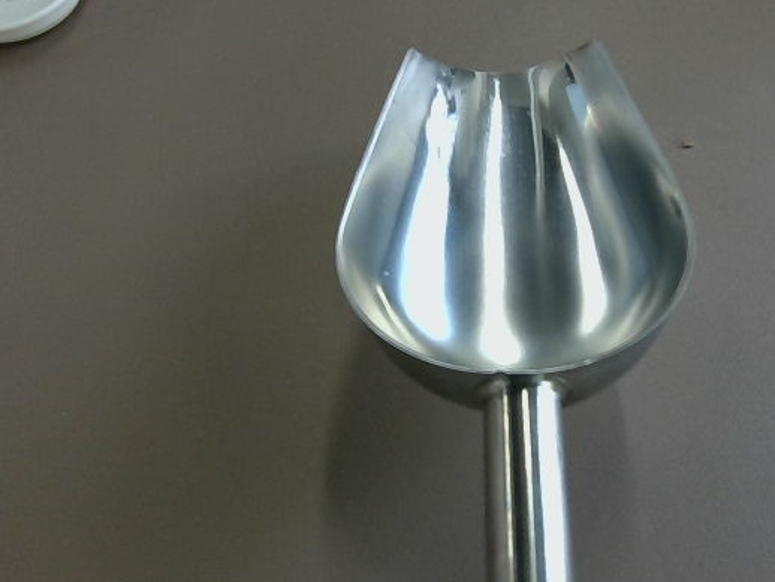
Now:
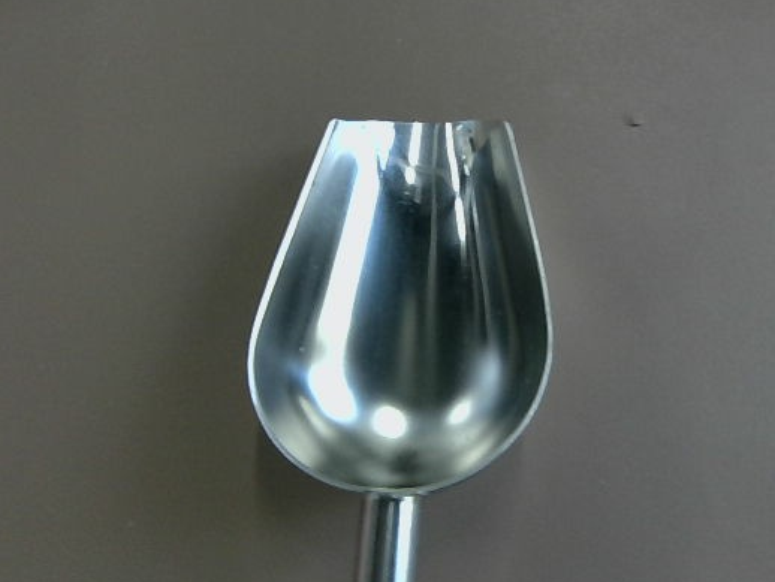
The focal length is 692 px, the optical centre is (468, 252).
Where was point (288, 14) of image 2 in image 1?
[336, 68]
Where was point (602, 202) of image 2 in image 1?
hidden
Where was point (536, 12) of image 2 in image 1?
[576, 58]
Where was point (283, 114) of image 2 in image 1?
[334, 154]
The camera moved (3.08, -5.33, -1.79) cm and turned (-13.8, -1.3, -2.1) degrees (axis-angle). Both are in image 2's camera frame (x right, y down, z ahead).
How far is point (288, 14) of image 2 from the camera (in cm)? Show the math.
Match in image 1: (336, 68)
Lens distortion: small
With the camera's turn undone = (336, 68) rotated by (13.8, 1.3, 2.1) degrees = (350, -131)
Disparity in y = -131 - 14 = -145 px
Pixels from centre = -131 - 252 = -383 px
Depth = (focal length * move down - pixels from centre * move ahead) / disparity = (692 * (-5.33) - (-383) * (-1.79)) / (-145) = (-3688.36 - 685.57) / (-145) = -4373.93 / (-145) = 30.2 cm
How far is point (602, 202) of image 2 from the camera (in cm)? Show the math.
Match in image 1: hidden, so can't triangulate
Depth: about 27.2 cm
